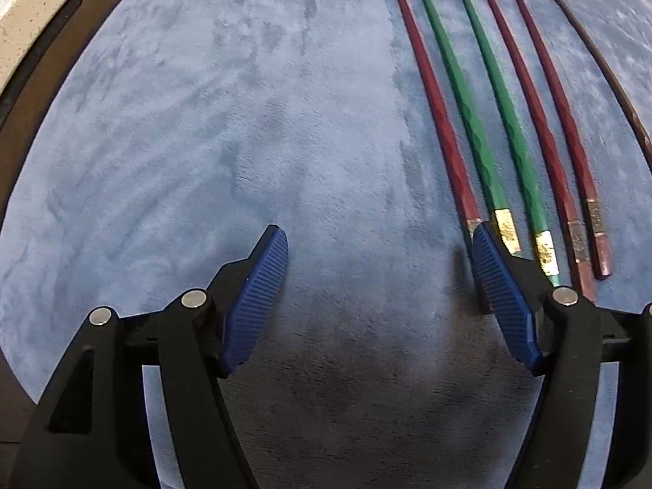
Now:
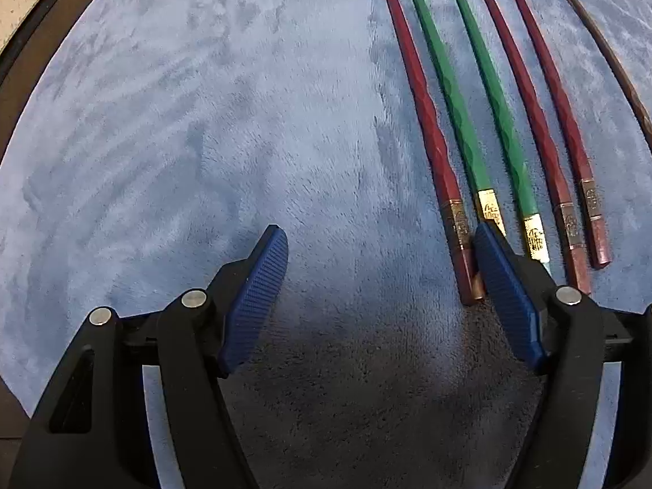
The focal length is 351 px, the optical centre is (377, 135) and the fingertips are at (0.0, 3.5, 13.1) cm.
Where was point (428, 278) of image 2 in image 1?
[450, 288]
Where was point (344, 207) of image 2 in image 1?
[374, 224]
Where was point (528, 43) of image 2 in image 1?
[539, 70]
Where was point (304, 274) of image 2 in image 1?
[337, 286]
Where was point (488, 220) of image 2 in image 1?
[505, 236]
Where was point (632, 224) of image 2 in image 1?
[633, 239]
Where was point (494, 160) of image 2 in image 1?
[508, 181]
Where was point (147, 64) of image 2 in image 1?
[174, 81]
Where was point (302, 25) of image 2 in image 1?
[328, 49]
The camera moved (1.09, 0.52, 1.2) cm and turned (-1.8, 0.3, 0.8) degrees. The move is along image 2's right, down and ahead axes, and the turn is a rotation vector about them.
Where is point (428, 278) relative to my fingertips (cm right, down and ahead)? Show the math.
Match in image 1: (450, 288)
Lens distortion: too large to triangulate
Depth ~ 11.7 cm
Right of the camera ~ 1.8 cm
Down from the camera ~ 5.1 cm
Offset = (right, down, depth) - fingertips = (1.8, 5.1, 11.7) - (0.0, 3.5, 13.1) = (1.8, 1.6, -1.4) cm
Between the fingers? maybe
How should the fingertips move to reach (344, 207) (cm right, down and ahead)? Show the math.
Match in image 1: (374, 224)
Lens distortion: small
Corrected for the turn = (374, 224) rotated by (1.8, -0.3, -0.8) degrees = (373, 212)
Disparity in x = 373 - 344 = 29 px
Pixels from centre = 373 - 377 = -4 px
Depth = (focal length * move right - pixels from centre * move ahead) / disparity = (351 * 1.09 - (-4) * 1.2) / 29 = (382.59 - (-4.8)) / 29 = 387.39 / 29 = 13.4 cm
Right of the camera = (x - centre x) * depth / focal length = (344 - 377) * 13.4 / 351 = -1.3 cm
Down from the camera = (y - centre y) * depth / focal length = (207 - 135) * 13.4 / 351 = 2.7 cm
Offset = (right, down, depth) - fingertips = (-1.3, 2.7, 13.4) - (0.0, 3.5, 13.1) = (-1.3, -0.8, 0.3) cm
Between the fingers? maybe
